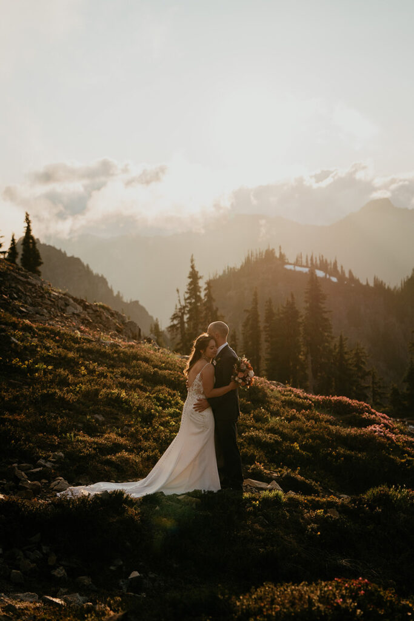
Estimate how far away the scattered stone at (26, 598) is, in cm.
497.7
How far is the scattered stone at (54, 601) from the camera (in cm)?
489.1
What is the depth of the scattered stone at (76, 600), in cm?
512.9
